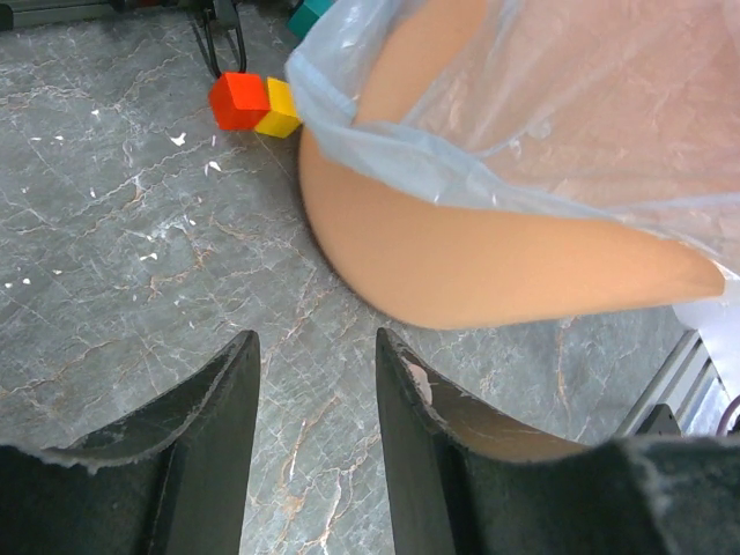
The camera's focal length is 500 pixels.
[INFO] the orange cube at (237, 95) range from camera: 0.299 metres
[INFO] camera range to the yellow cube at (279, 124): 0.323 metres
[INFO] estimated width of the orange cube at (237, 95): 0.037 metres
